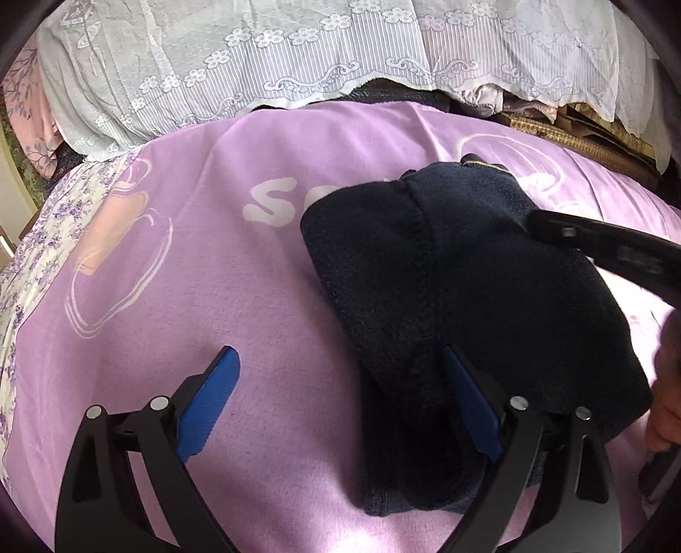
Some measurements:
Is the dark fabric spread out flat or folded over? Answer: It is folded over on itself.
Which is further off, the spot at pixel 481,92 or the blanket located at 276,298? Answer: the spot at pixel 481,92
distance camera the spot at pixel 439,209
(Unit: mm) No need to be exact. Answer: about 135 mm
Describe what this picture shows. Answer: A gripper with blue pads reaches toward a dark piece of fabric on a purple bedcover, with a white lace-like cloth behind it and part of a hand holding a black tool at the right.
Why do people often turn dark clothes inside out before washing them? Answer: It helps keep the colour on the outside from fading.
Is the spot at pixel 428,442 nearer the camera than the spot at pixel 135,373 is? Answer: yes
